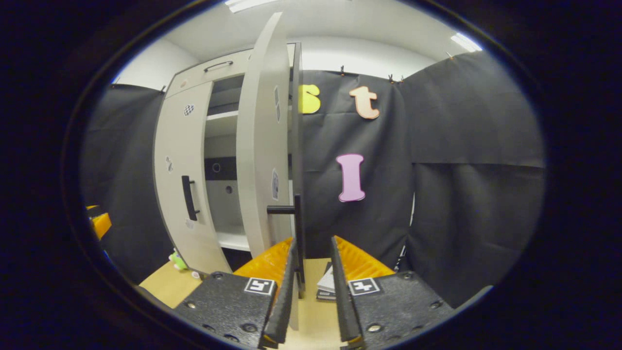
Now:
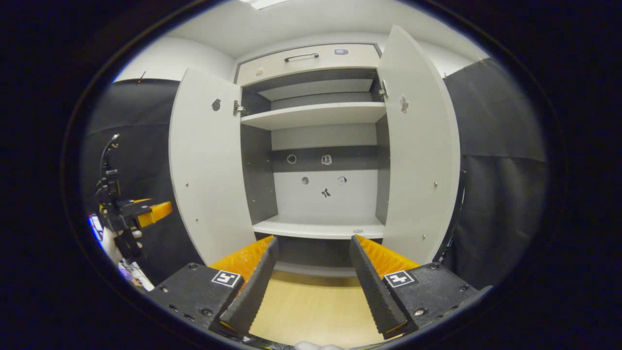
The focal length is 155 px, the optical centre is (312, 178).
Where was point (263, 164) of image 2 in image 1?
hidden
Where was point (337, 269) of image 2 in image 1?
hidden
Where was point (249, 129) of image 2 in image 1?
hidden
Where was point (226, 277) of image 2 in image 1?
on the gripper
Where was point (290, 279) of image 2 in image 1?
hidden
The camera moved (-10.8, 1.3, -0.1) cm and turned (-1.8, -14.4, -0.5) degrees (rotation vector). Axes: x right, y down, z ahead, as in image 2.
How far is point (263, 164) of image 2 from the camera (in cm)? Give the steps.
In image 1: hidden, so can't triangulate
Depth by eye ~ 39.4 cm
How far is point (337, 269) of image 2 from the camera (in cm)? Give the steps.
In image 1: hidden, so can't triangulate
Depth by eye ~ 35.8 cm
